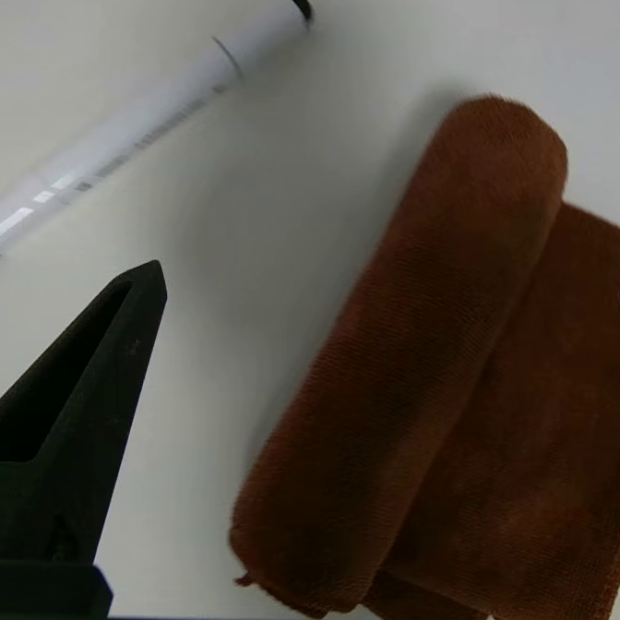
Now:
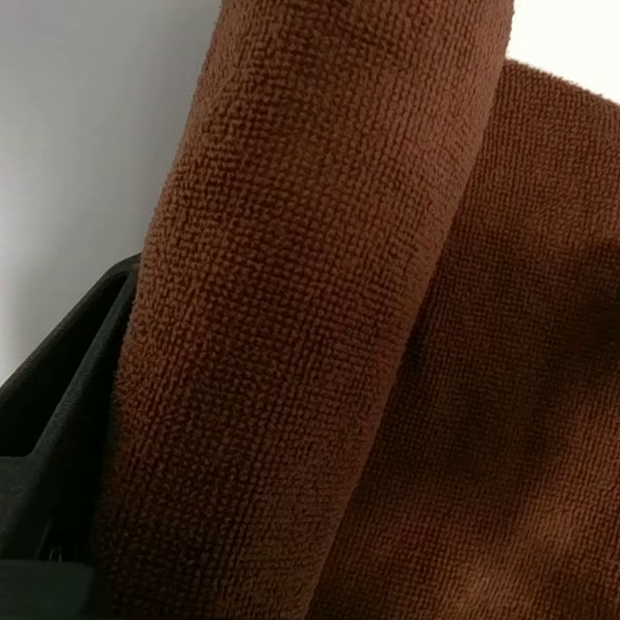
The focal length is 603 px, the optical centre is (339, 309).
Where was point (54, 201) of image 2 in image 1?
[296, 268]
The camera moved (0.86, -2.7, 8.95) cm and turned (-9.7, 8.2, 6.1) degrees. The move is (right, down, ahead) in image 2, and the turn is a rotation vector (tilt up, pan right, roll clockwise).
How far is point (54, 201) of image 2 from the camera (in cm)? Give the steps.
In image 1: (296, 268)
Lens distortion: small
Corrected for the turn = (296, 268) rotated by (9.7, -8.2, -6.1) degrees = (195, 171)
Disparity in x = 195 - 54 = 141 px
Pixels from centre = 195 - 339 = -144 px
Depth = (focal length × move right - pixels from centre × move ahead) / disparity = (603 × 0.86 - (-144) × 8.95) / 141 = (518.58 - (-1288.8)) / 141 = 1807.38 / 141 = 12.8 cm
